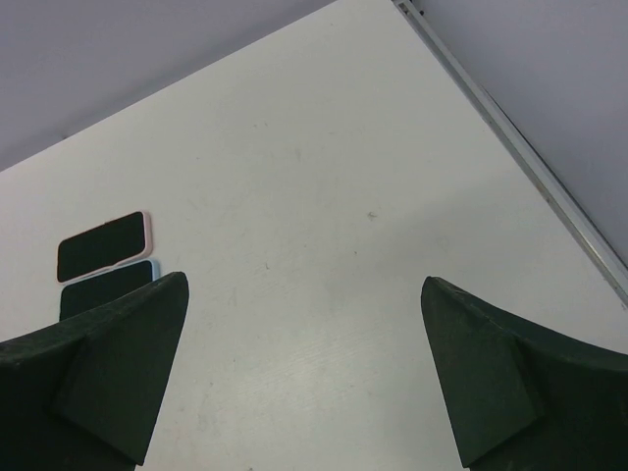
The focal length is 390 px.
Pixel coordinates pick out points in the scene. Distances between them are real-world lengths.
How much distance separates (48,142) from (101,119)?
10.8cm

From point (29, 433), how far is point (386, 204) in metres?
0.439

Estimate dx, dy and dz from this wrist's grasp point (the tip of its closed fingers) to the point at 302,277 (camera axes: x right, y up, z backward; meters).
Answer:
(-0.008, -0.033, -0.318)

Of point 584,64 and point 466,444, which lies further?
point 584,64

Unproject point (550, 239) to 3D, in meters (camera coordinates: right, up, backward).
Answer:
(0.259, -0.006, -0.415)

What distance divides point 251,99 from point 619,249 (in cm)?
51.4

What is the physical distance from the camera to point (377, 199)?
48.1 centimetres

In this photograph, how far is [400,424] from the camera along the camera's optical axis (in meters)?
0.385

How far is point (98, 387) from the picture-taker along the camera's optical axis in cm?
8.7

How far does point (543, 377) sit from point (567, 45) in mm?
436

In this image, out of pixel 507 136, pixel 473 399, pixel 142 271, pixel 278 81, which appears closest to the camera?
pixel 473 399

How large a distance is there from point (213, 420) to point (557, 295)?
1.289ft

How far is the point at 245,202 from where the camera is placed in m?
0.527

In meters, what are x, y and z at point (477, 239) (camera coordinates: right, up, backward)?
(0.186, -0.006, -0.433)

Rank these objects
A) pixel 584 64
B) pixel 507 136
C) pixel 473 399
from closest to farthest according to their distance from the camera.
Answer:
pixel 473 399 < pixel 584 64 < pixel 507 136

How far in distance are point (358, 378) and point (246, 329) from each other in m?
0.143

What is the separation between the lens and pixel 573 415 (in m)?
0.065

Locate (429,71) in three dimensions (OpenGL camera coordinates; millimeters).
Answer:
(163, 227, -535)

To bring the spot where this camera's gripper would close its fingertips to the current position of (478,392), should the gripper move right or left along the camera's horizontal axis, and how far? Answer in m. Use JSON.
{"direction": "right", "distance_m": 0.046}

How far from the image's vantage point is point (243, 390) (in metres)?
0.434

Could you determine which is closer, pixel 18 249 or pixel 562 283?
pixel 562 283

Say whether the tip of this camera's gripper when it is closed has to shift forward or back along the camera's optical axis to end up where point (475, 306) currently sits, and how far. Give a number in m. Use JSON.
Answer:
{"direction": "back", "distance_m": 0.041}

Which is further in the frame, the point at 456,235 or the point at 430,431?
the point at 456,235

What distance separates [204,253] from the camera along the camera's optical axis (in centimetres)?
51.3

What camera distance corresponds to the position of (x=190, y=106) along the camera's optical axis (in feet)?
2.043

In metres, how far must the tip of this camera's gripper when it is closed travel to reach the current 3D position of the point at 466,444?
0.074

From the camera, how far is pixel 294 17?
65.5cm
